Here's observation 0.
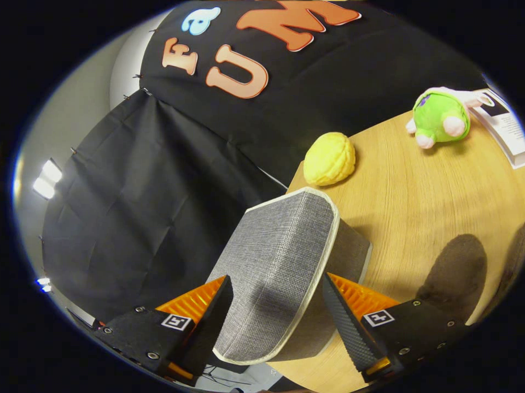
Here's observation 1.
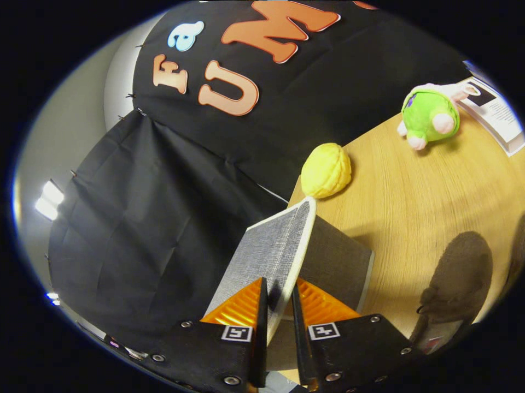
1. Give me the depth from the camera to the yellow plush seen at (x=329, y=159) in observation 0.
I'd estimate 39.9cm.
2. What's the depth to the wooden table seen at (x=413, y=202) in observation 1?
Its depth is about 22.3cm.
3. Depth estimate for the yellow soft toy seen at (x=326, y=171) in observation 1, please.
Somewhere near 40.6cm.
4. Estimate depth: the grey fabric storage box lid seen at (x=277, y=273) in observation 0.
The camera is 15.8cm from the grey fabric storage box lid seen at (x=277, y=273) in observation 0.
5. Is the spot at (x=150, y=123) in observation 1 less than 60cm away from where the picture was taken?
No
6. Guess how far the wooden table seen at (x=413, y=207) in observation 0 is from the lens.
About 21.8cm.
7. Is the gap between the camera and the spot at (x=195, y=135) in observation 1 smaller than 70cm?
No
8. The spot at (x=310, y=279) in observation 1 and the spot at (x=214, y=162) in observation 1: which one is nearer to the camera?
The spot at (x=310, y=279) in observation 1 is nearer the lens.
